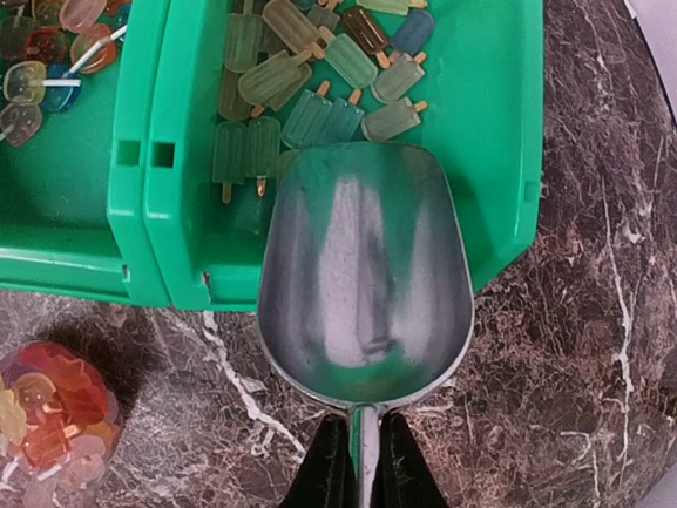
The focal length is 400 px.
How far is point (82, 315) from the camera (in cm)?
16.3
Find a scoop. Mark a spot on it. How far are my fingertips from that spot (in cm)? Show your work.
Where the fingertips would meet: at (362, 430), depth ≈ 9.4 cm
Scoop: at (365, 313), depth ≈ 9.6 cm
Ahead = object depth - fingertip depth = 9.6 - 9.4 = 0.2 cm
Right of the fingertips ≈ 0.1 cm
Down from the fingertips ≈ -3.1 cm
Total distance = sqrt(ahead^2 + right^2 + down^2) = sqrt(0.2^2 + 0.1^2 + (-3.1)^2) = 3.1 cm
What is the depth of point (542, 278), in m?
0.232
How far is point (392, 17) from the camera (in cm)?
18.3
